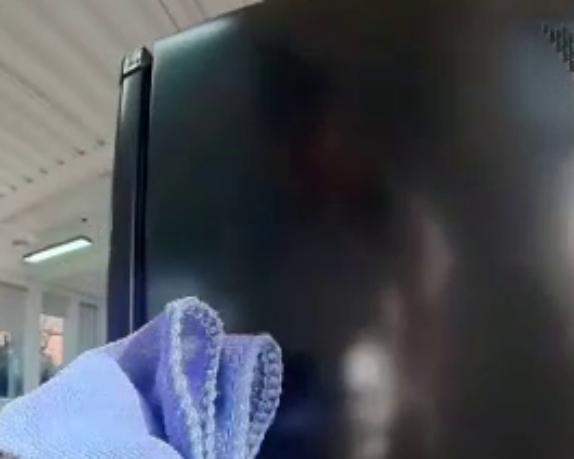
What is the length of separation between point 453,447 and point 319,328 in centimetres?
8.1

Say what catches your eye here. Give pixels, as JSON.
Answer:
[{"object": "blue cloth", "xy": [146, 405]}]

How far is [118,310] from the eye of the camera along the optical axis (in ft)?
0.567

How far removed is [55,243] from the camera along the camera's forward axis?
12.743 ft

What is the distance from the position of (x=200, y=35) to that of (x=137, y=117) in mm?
82

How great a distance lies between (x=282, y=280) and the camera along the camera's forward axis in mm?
161

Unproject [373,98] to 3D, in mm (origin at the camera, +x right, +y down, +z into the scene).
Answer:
(49, -73, 191)

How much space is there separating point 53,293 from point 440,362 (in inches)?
216.56

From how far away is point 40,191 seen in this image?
292.0cm

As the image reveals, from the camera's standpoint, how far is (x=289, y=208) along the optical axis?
17.4 cm

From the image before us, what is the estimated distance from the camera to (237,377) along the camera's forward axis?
0.080 m

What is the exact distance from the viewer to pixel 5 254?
364.9 cm

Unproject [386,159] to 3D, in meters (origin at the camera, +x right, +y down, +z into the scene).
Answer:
(0.050, -0.036, 0.176)

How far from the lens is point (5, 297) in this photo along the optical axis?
3.845 metres

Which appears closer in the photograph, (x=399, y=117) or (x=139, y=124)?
(x=399, y=117)

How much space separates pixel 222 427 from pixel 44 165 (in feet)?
11.395

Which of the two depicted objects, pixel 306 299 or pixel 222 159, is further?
pixel 222 159

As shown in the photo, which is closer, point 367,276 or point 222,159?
point 367,276
